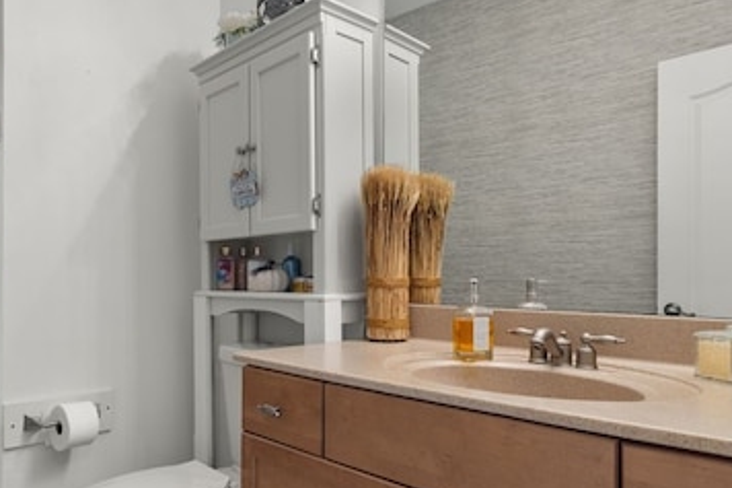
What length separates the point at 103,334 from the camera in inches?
75.3

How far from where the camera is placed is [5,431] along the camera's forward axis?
1616 mm

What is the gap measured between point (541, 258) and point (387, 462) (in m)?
0.69

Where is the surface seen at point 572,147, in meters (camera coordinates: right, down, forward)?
(0.48, -0.22, 1.40)

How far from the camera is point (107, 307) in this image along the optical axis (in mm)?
1936

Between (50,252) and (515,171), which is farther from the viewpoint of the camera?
(50,252)

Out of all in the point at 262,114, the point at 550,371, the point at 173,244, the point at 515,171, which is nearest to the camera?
the point at 550,371

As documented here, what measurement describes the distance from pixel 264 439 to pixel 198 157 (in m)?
1.37

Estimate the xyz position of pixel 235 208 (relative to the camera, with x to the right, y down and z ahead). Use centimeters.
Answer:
(-45, -12, 187)

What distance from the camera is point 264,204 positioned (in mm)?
1761

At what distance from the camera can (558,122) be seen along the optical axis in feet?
4.68

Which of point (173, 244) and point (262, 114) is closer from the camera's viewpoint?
point (262, 114)

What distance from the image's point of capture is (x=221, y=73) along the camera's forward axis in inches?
76.7

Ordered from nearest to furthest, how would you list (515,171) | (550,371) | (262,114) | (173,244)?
(550,371), (515,171), (262,114), (173,244)

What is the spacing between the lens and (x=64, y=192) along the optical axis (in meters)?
1.84

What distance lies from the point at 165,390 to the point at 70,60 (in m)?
1.25

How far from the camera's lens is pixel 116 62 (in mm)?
2027

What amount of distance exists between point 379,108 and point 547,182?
1.92 feet

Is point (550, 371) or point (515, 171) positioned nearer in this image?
point (550, 371)

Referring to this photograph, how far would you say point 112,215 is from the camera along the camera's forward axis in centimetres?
197

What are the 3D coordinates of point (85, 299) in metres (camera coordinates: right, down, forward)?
(-1.00, 0.20, 1.88)

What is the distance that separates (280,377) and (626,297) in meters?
0.78

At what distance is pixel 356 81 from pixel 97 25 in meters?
1.02
